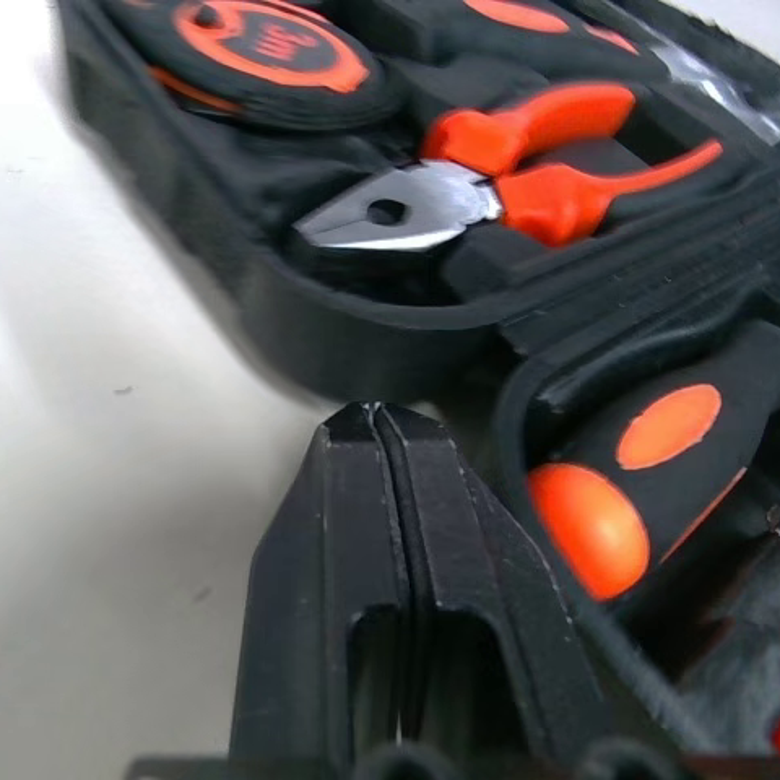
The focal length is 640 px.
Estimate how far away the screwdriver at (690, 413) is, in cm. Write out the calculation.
Actual span ≈ 2.1 cm
Endpoints: (658, 378), (743, 472)
Apparent span = √((743 − 658)² + (472 − 378)²) = 127 px
Depth = focal length × actual span / apparent span = 640 × 2.1 / 127 = 10.6 cm
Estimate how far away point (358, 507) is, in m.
0.066
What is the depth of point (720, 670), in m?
0.090
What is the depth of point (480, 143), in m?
0.140
